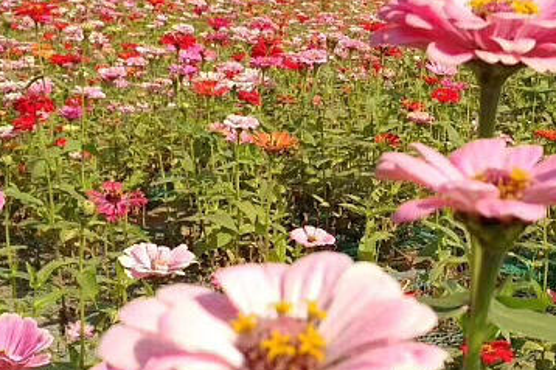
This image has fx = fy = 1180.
<question>What's the depth of the yellow flower center at column 283, row 344 in this frame? Give it in m. Number only.</question>
<answer>0.265</answer>
<question>Can you tell how far the pink zinnia flower at column 274, row 353 is from the camera? Give it in m. Number only.</question>
<answer>0.264</answer>
<question>the spot at column 339, row 282 further than 0.6m from cam</question>
<answer>No</answer>
<question>Give the depth of the spot at column 320, row 286 relative to the camera. Give it in m. Number only.</question>
<answer>0.291</answer>
<question>From the yellow flower center at column 283, row 344, how far is the pink zinnia flower at column 274, row 353? Give it in m. Number only.</question>
<answer>0.003</answer>
